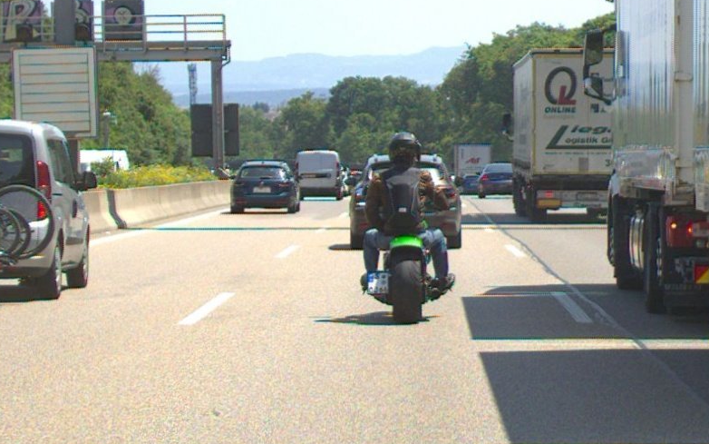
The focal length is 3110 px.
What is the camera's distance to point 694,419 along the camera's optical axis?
16.9m

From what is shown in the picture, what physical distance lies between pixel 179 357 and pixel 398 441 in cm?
595

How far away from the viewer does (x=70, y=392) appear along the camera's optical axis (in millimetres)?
18774

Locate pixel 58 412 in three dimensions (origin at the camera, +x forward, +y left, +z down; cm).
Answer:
(1728, 164, 105)

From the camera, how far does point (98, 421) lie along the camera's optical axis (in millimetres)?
16631

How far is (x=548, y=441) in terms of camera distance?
15732 millimetres

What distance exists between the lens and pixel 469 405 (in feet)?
58.8

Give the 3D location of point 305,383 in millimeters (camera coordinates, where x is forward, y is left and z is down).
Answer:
(19550, 307, 1006)

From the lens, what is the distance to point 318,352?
2233 centimetres

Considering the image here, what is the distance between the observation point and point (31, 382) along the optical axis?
1957cm

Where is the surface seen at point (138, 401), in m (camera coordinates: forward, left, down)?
(18.06, 1.25, 1.03)

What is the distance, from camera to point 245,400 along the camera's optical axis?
18191 mm

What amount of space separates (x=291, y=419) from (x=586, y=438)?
1.78 m

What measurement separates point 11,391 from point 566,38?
52.2 meters

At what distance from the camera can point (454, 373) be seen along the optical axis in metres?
20.3
